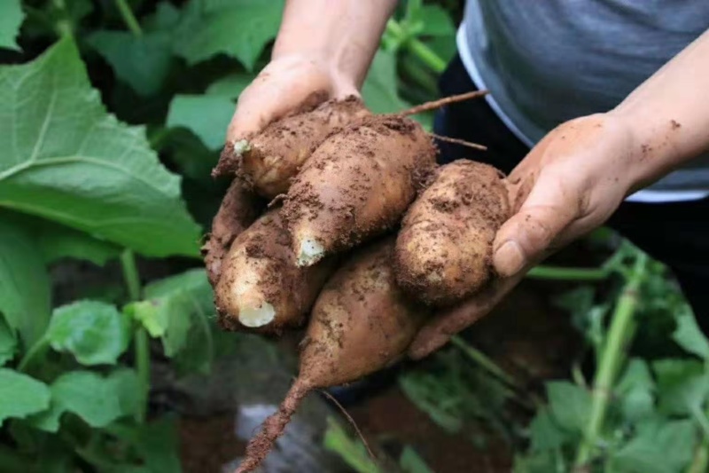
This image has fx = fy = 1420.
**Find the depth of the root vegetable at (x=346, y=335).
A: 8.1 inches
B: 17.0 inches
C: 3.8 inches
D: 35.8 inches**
D

